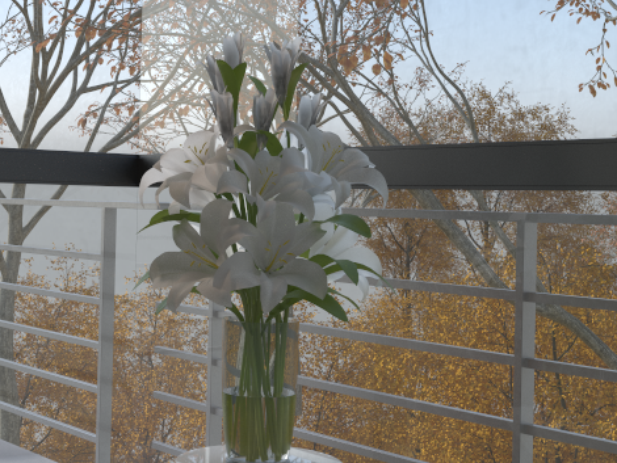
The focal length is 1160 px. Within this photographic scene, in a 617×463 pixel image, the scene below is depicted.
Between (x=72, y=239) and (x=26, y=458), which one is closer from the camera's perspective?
(x=72, y=239)

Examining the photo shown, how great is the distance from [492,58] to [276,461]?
261 cm

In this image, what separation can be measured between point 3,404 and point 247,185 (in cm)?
685

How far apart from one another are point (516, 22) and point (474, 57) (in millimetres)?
203

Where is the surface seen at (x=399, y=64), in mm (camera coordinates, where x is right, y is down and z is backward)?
(361, -665, -4658)

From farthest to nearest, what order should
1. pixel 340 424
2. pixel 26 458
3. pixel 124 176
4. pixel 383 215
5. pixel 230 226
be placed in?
pixel 340 424, pixel 26 458, pixel 383 215, pixel 124 176, pixel 230 226

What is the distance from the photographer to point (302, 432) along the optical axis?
6.89 m

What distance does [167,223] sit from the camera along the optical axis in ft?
18.7

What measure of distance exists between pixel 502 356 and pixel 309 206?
4.10 metres

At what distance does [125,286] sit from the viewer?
5.90 meters

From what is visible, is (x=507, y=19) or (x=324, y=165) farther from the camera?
(x=507, y=19)

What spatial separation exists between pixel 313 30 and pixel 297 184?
3129 mm

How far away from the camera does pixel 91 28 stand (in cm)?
1449

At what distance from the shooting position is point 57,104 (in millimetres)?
5834

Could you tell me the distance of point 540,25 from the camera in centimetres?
425

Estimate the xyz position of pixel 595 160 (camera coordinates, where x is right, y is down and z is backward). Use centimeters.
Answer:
(51, -13, -213)

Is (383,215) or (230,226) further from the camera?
(383,215)

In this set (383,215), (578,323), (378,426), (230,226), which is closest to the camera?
(230,226)

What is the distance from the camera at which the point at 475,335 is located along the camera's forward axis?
3885 centimetres

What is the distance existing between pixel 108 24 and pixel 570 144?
4.29 m

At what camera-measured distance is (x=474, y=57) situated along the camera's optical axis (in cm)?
441

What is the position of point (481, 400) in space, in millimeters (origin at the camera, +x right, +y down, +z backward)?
(5320, 5240, -37004)

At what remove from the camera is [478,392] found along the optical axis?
35.7 metres
